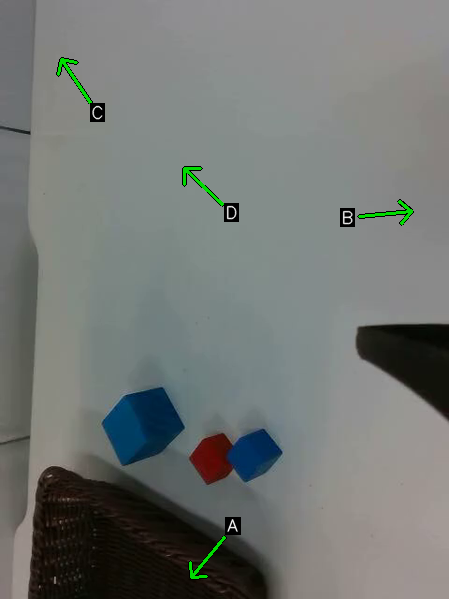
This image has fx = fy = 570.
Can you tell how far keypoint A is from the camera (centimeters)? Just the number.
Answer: 55.3
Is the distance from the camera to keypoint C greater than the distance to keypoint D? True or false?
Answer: True.
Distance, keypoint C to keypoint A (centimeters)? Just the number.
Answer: 58.8
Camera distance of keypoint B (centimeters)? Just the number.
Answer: 40.3
